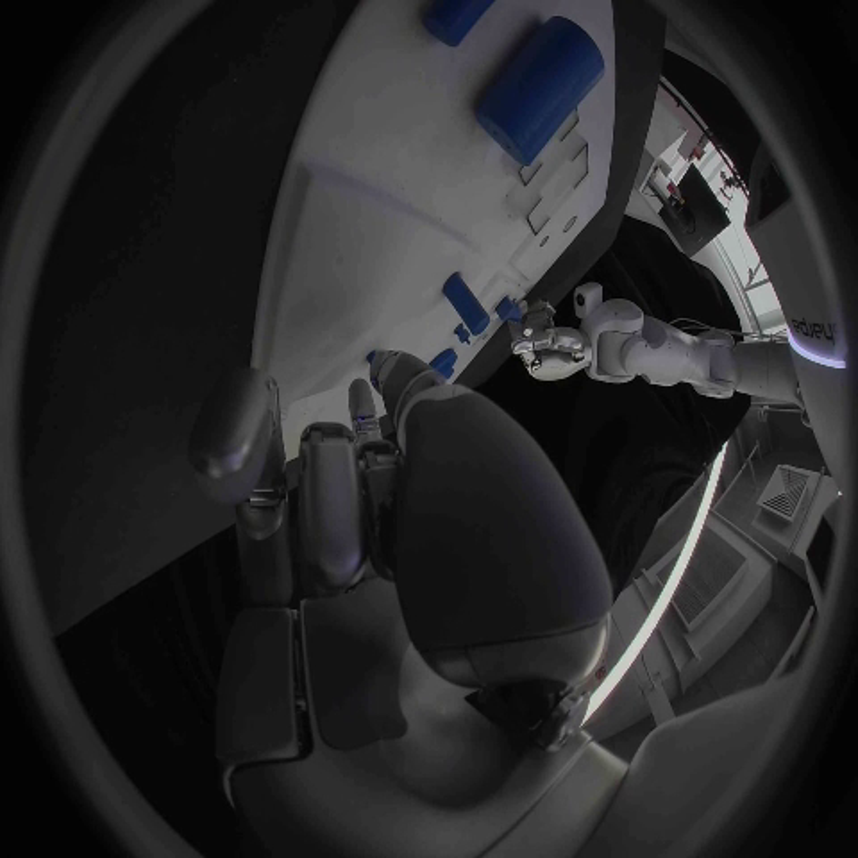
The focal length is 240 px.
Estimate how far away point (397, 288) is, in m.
0.130
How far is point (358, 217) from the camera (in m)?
0.078
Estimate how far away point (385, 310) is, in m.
0.137
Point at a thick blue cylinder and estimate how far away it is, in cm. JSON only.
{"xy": [456, 290], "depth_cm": 15.6}
